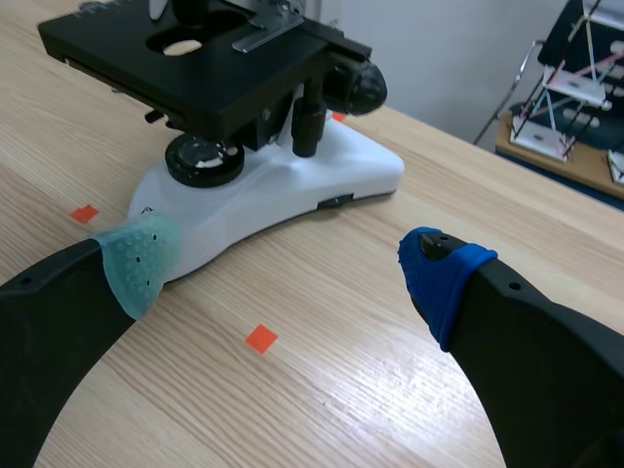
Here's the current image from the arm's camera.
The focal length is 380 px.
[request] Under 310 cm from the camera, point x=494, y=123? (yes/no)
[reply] yes
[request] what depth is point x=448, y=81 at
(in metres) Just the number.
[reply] 1.29
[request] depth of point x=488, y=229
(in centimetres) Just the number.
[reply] 43
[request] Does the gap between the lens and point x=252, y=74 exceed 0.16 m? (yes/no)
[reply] yes
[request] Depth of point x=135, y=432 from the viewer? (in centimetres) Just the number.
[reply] 25
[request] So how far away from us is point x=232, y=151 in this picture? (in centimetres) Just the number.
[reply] 32
